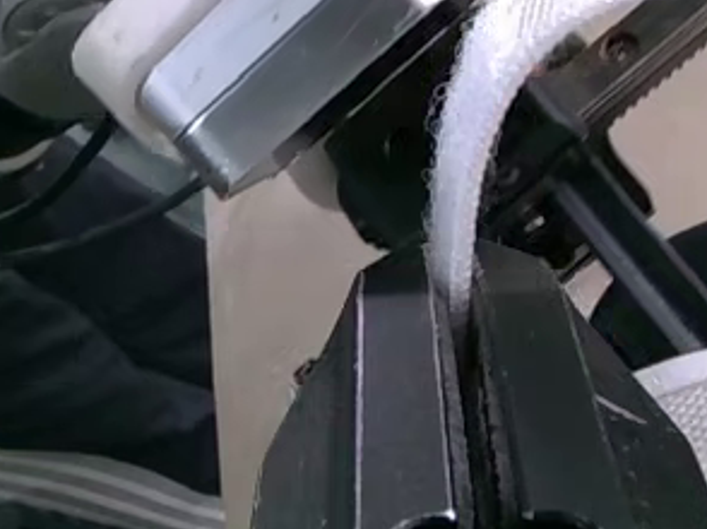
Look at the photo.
Input: Is the spot at [174, 82] nearer the camera than the spot at [277, 460], or is it the reverse?
Output: the spot at [277, 460]
Input: Is the spot at [270, 150] nearer the camera than the spot at [587, 472], or is it the reverse?
Output: the spot at [587, 472]
Input: distance from camera to the spot at [397, 385] (cm)?
Output: roughly 7.0 cm
Input: Along the viewing direction, how far away is the spot at [539, 419] (cm)?
Output: roughly 6.7 cm
Input: How far into the scene is the spot at [482, 381], counting from the camera (cm)?
Output: roughly 7.5 cm
Input: Distance of the spot at [397, 385] relative to the spot at [482, 381] (cm)?
Output: roughly 0.9 cm
Input: what's the real distance the spot at [587, 472] to the spot at [277, 460]
Measure in cm.
Output: roughly 2.3 cm
Input: Give the 3D distance separating the spot at [539, 419] and the spot at [270, 150]. Measure in cm.
Output: roughly 7.1 cm
